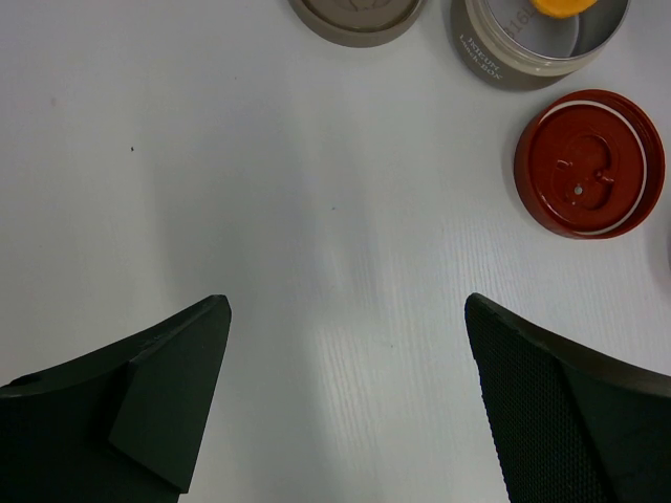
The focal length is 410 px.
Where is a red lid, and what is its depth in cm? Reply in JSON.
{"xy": [590, 154], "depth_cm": 32.5}
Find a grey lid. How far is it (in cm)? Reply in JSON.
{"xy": [352, 23], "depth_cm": 30.6}
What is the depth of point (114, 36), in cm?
29.7
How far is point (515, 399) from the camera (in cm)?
10.6
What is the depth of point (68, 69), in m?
0.29
